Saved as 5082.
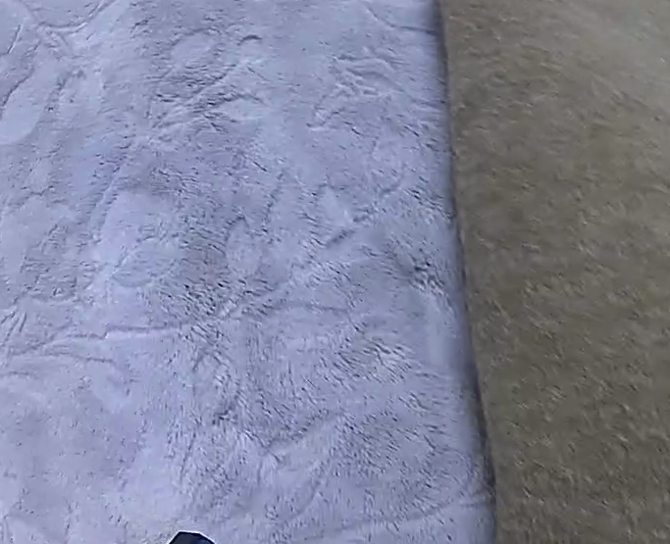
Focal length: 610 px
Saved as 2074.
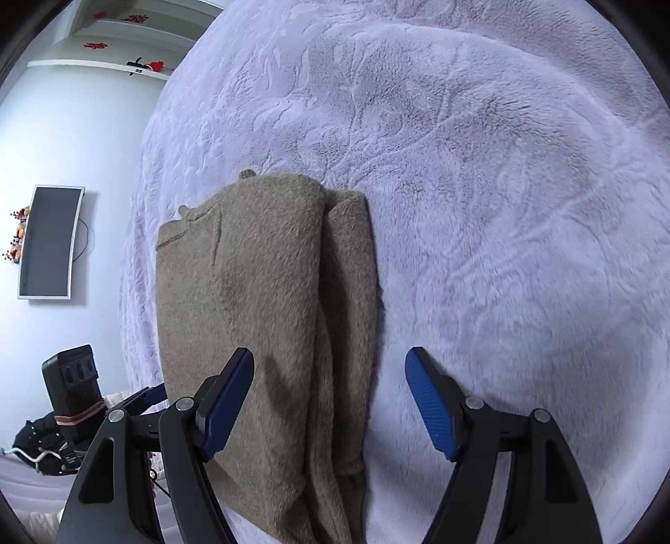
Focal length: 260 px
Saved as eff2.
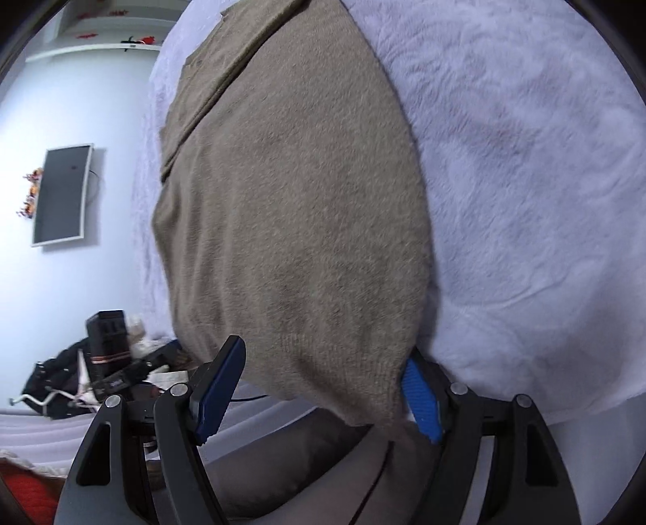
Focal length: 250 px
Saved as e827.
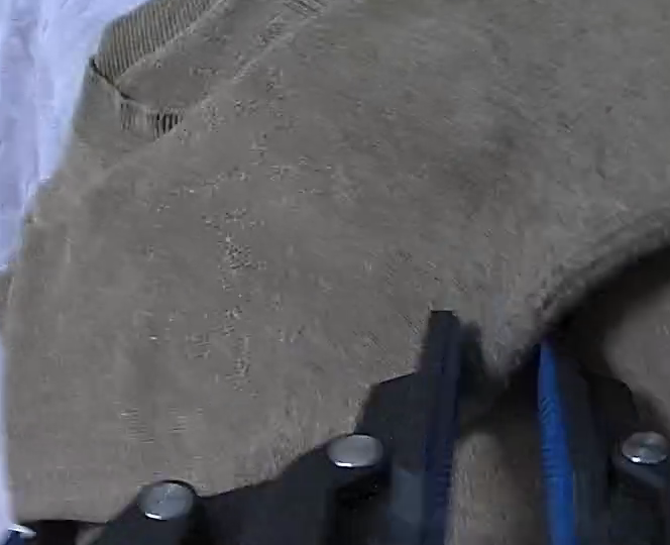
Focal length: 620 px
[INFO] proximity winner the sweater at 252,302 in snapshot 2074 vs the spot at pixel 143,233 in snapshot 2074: the sweater at 252,302 in snapshot 2074
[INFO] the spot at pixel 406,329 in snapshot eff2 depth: 10.8 centimeters
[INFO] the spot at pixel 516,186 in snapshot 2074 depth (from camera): 7.4 centimeters
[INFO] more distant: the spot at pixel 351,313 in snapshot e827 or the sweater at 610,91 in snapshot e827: the spot at pixel 351,313 in snapshot e827
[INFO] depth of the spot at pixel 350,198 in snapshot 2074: 12.3 centimeters
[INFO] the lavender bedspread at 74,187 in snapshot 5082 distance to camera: 18.8 centimeters
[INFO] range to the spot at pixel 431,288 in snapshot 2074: 10.3 centimeters
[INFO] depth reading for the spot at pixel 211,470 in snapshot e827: 18.5 centimeters
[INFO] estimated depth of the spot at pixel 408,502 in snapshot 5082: 14.7 centimeters
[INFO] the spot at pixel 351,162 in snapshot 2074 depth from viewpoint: 12.8 centimeters
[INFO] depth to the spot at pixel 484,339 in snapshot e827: 12.2 centimeters
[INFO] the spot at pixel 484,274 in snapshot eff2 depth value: 8.7 centimeters
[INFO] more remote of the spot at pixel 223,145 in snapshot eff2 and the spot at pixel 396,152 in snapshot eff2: the spot at pixel 223,145 in snapshot eff2
